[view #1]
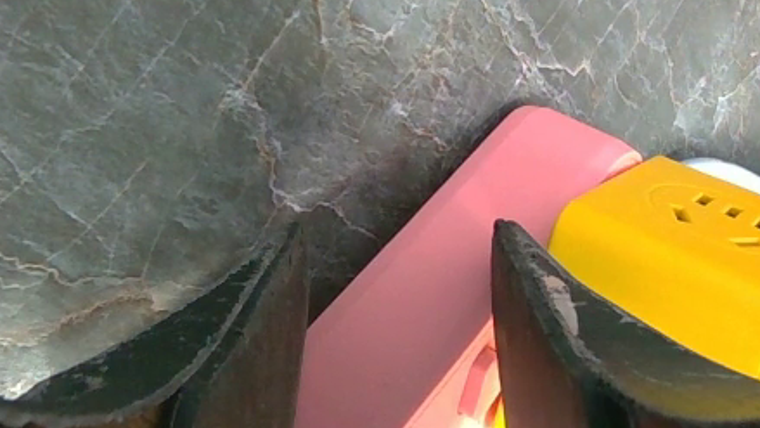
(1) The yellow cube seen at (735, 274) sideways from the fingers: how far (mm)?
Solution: 62 mm to the right
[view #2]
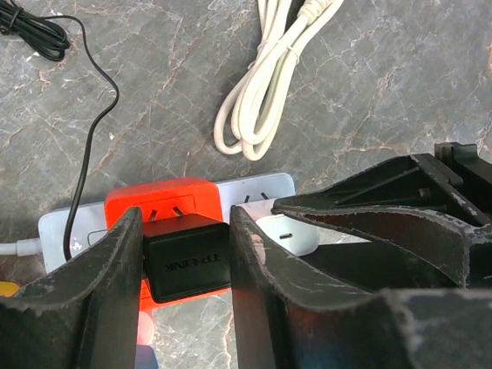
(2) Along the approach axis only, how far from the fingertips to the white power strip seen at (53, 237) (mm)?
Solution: 37 mm
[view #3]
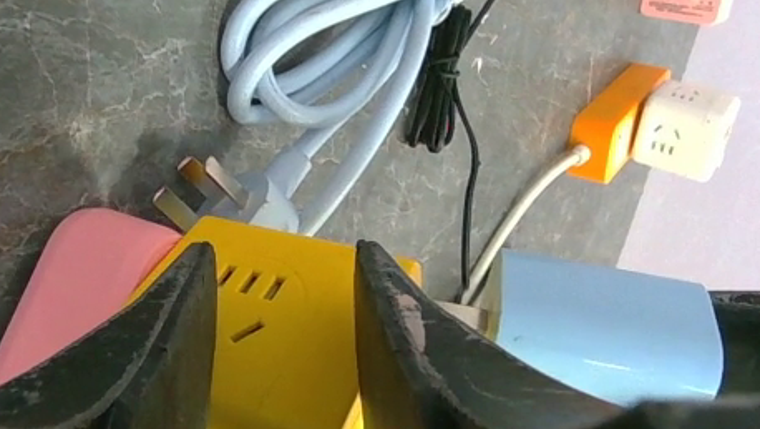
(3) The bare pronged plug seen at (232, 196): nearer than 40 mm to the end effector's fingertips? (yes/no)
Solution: No
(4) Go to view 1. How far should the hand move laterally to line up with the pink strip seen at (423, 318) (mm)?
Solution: 5 mm to the right
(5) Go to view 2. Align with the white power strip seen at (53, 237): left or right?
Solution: Left
